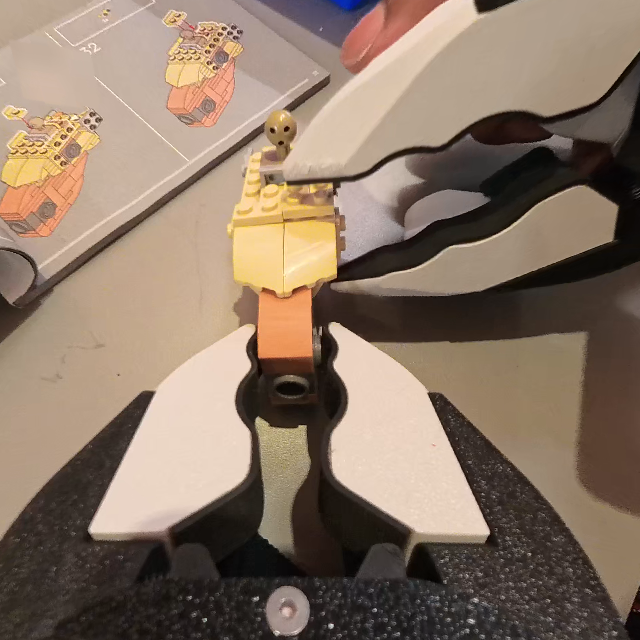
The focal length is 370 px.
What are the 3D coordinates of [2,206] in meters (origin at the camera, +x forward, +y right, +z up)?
(0.160, -0.141, 0.050)

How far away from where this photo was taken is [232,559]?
122 mm

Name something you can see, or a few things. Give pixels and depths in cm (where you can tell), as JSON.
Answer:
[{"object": "open instruction booklet", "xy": [44, 110]}, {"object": "lego model", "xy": [284, 248], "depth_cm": 11.7}, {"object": "grey table", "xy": [91, 371], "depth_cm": 14.2}]

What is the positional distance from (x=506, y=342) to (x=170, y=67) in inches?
8.63

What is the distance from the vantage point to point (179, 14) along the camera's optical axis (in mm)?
222

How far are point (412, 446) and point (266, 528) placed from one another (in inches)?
3.21

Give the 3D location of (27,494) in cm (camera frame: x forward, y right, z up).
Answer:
(12.1, -10.8, -6.4)

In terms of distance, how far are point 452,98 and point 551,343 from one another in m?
0.122

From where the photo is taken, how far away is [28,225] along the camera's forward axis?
6.24 inches

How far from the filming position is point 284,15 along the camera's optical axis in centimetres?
23.6

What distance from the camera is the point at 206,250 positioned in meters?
0.171

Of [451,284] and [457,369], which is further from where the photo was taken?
[457,369]

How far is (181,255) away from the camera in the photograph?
0.551 feet

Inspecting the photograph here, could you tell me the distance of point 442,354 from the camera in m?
0.165

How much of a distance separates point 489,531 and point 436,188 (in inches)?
6.83

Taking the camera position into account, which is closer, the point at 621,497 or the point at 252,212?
the point at 252,212

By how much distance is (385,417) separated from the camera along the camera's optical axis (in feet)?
0.280

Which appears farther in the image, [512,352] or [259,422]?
[512,352]
